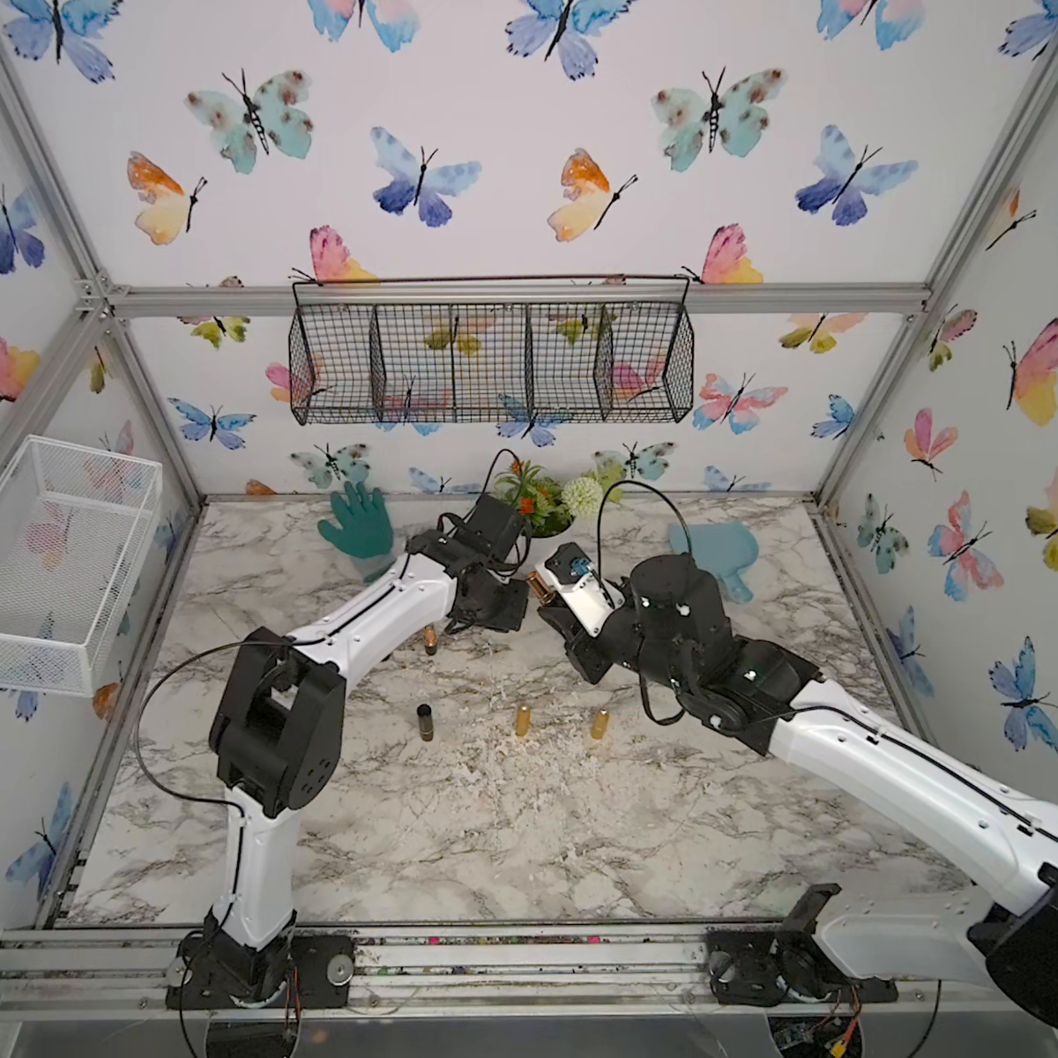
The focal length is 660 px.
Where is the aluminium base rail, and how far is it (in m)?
(542, 967), 0.767 m
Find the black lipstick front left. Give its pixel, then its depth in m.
(427, 726), 0.907 m
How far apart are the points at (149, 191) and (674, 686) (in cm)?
88.2
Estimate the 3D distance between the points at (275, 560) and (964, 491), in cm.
105.0
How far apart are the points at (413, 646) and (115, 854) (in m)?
0.47
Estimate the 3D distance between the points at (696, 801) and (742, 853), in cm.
8.0
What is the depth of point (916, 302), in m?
0.95
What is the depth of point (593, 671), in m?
0.67
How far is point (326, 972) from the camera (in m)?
0.75
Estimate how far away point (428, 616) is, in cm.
65.1
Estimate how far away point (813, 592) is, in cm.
109.9
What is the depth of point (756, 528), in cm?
118.5
